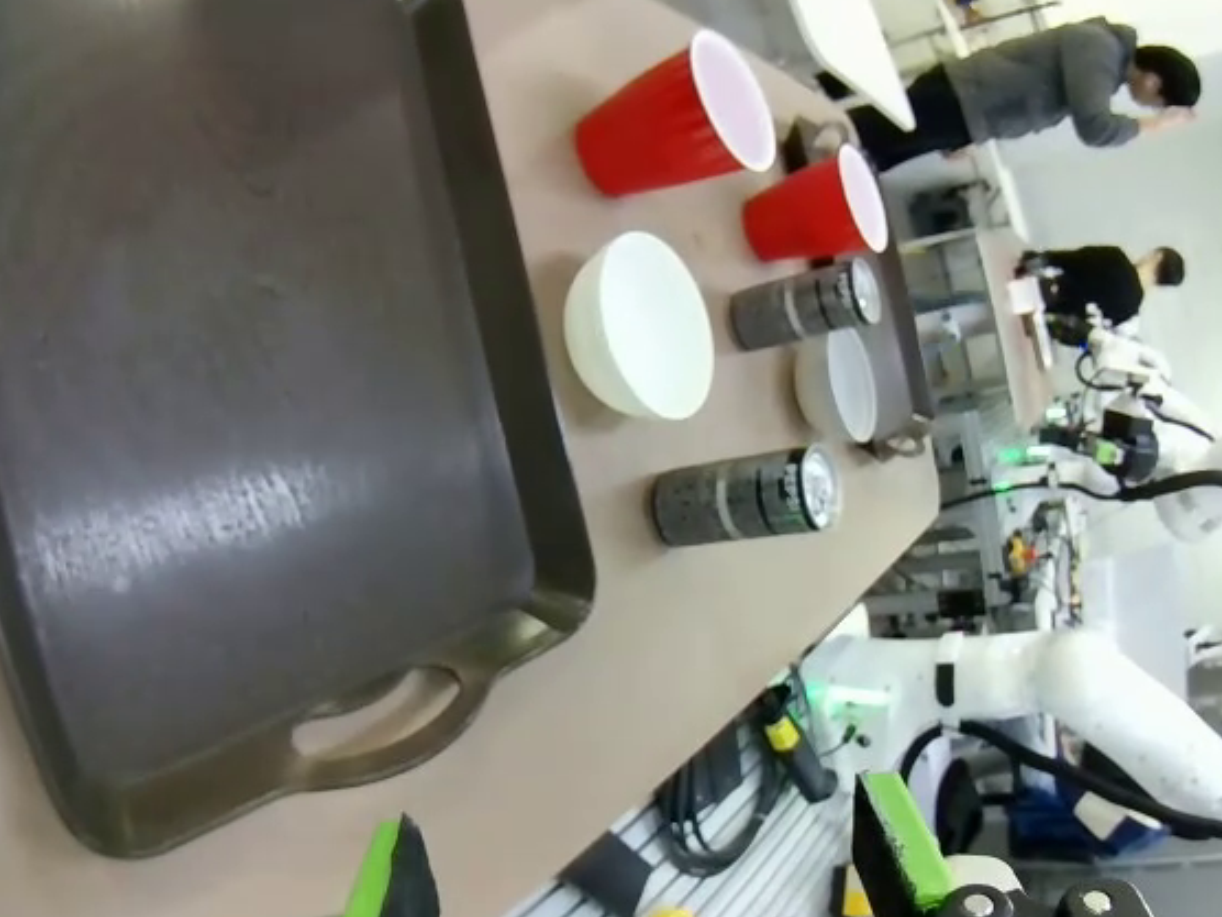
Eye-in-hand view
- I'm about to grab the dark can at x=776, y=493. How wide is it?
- roughly 4.8cm
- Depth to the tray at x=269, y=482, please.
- Depth: 29.7cm.
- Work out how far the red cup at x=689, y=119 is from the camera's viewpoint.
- The camera is 43.3cm from the red cup at x=689, y=119.
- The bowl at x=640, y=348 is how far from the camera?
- About 43.4cm from the camera.
